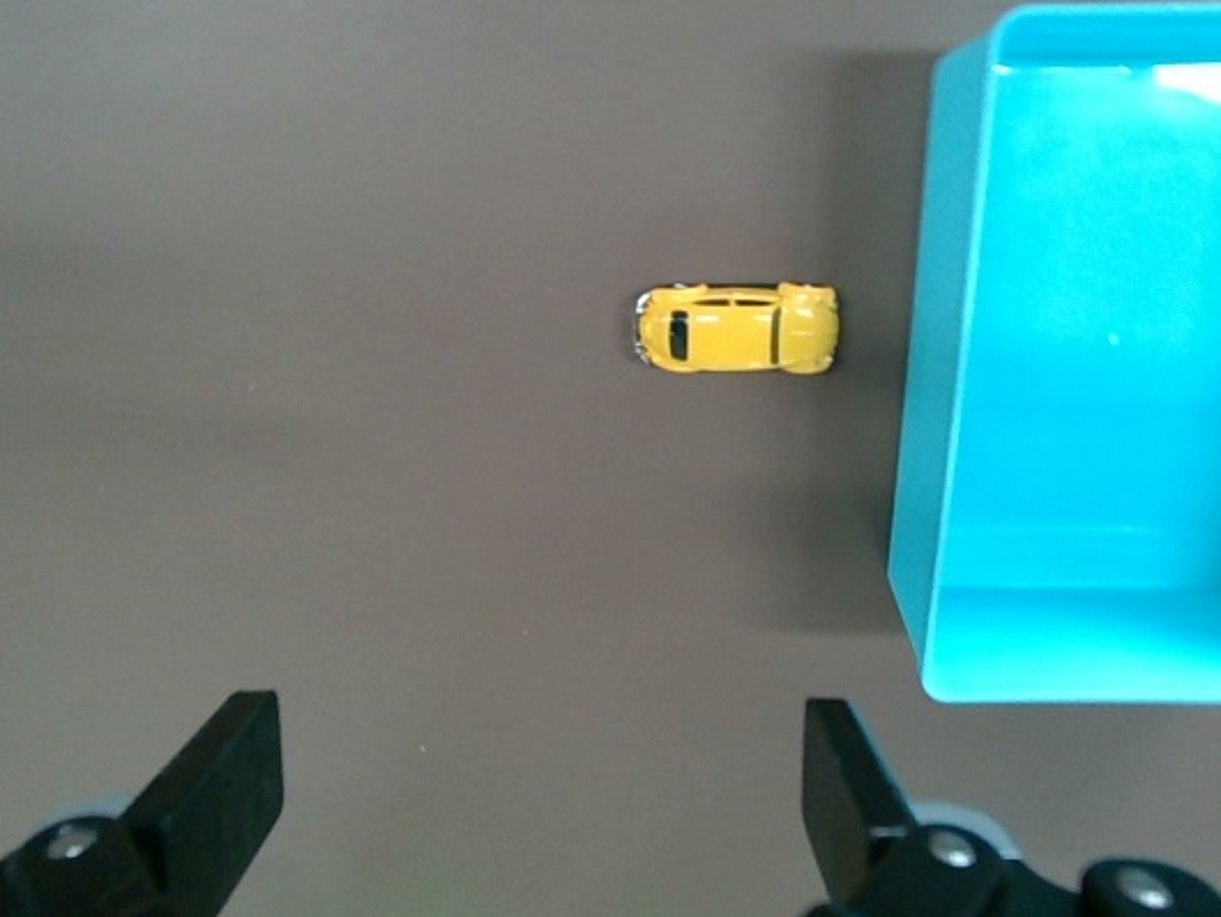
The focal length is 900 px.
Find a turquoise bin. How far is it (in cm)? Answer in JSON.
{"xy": [1086, 648], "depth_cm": 46.8}
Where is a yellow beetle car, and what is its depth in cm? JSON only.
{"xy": [736, 330], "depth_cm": 45.9}
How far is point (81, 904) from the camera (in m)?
0.095
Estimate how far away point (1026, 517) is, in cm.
51.5
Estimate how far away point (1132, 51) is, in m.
0.431
